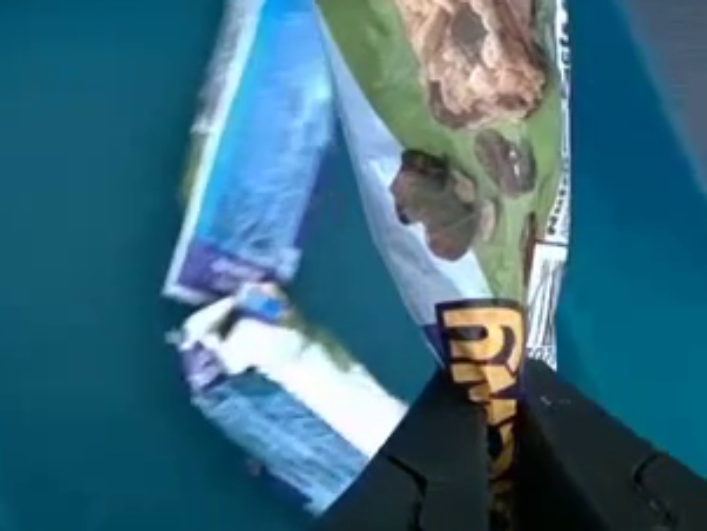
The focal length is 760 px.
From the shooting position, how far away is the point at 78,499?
0.632 ft

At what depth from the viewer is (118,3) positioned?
0.218 m

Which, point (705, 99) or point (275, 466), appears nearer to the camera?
point (275, 466)

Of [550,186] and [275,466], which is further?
[275,466]

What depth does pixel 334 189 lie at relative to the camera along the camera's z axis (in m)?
0.227

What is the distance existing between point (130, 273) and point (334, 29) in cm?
12.9

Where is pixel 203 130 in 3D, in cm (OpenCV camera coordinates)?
(-3.8, -3.5, 19.8)

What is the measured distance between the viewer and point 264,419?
0.592 ft

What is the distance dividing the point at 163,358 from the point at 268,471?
1.69 inches

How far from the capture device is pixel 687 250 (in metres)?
0.198

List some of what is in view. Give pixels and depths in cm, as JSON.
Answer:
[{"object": "wrapped granola bar", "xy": [442, 41], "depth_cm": 9.1}]

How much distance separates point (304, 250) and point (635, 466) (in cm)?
15.8

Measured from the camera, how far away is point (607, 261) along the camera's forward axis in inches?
8.70

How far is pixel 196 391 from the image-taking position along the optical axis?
0.179 meters

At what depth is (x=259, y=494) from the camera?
0.208 meters

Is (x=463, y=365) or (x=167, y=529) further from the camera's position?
(x=167, y=529)

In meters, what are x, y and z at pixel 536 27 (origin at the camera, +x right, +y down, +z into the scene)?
(0.023, -0.030, 0.093)

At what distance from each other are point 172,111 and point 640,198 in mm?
133
